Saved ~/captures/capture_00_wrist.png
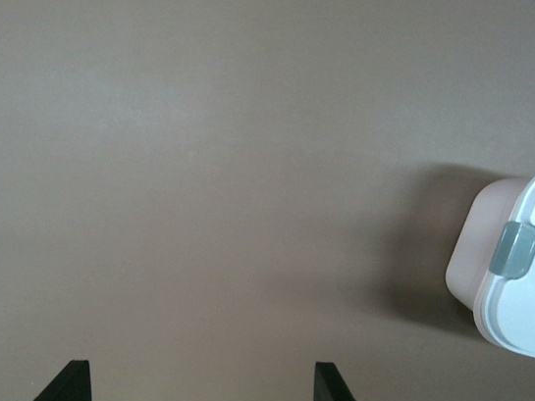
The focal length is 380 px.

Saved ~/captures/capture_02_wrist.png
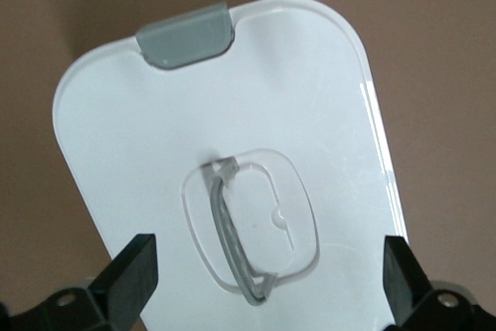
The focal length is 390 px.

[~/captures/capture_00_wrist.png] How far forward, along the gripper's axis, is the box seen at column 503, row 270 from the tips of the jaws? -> 27.9 cm.
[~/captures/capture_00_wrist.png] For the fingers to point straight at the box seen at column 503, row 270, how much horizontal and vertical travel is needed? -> 33.4 cm right / 0.2 cm up.
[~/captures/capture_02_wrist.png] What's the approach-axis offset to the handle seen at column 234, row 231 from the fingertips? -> 13.1 cm.
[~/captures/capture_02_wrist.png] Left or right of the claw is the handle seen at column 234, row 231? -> Left.
